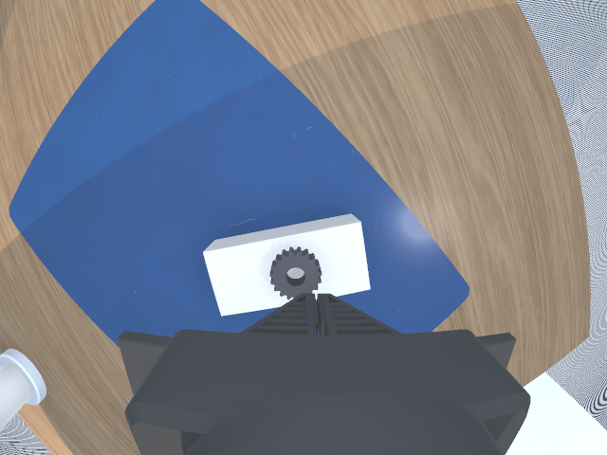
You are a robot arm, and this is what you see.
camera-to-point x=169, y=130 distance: 9.8 inches
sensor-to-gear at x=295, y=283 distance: 8.8 inches
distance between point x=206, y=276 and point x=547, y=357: 17.4 inches
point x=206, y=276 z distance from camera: 10.8 inches
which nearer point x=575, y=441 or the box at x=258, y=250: the box at x=258, y=250
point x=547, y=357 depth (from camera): 12.3 inches
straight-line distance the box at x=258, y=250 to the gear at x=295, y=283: 1.4 inches
